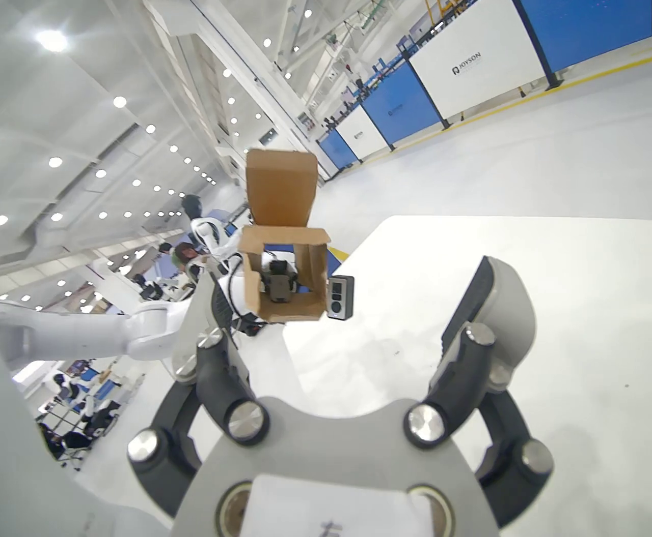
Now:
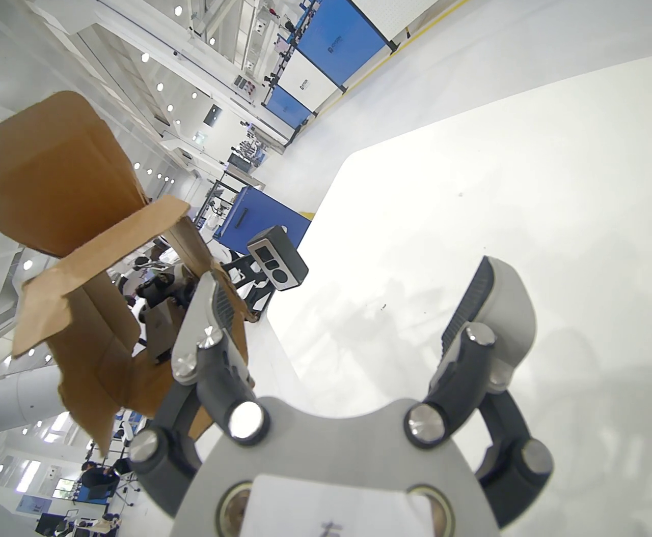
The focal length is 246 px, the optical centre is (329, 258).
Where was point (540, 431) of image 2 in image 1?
hidden
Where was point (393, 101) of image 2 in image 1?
[434, 171]
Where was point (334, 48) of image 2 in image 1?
[394, 112]
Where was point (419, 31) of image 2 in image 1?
[473, 118]
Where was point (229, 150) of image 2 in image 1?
hidden
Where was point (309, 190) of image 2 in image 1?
[339, 228]
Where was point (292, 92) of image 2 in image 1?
[346, 138]
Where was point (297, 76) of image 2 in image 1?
[354, 126]
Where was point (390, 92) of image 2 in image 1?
[433, 162]
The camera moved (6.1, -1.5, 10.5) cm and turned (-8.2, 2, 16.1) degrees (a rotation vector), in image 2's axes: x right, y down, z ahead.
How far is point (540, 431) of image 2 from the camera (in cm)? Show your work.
Match in image 1: hidden, so can't triangulate
Depth ~ 18.6 cm
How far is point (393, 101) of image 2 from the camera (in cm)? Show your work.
Match in image 1: (434, 171)
Lens distortion: small
Corrected for the turn = (434, 171) rotated by (8.2, -2, -16.1) degrees = (396, 104)
Disparity in x = 396 - 393 = 3 px, too small to triangulate
Depth ~ 239.2 cm
